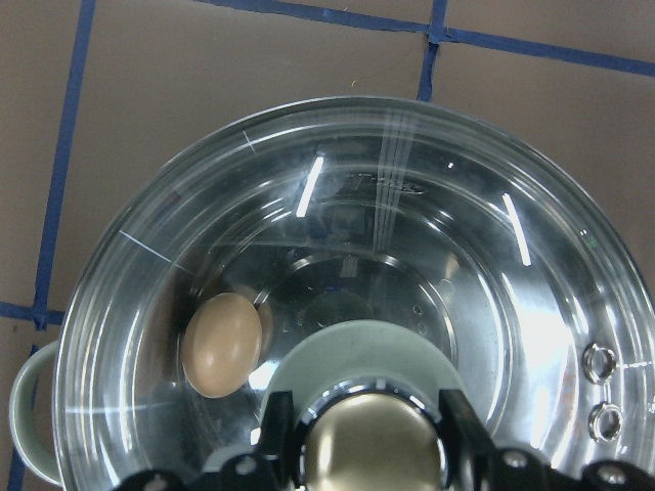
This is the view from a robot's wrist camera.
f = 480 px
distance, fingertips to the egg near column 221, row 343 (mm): 120
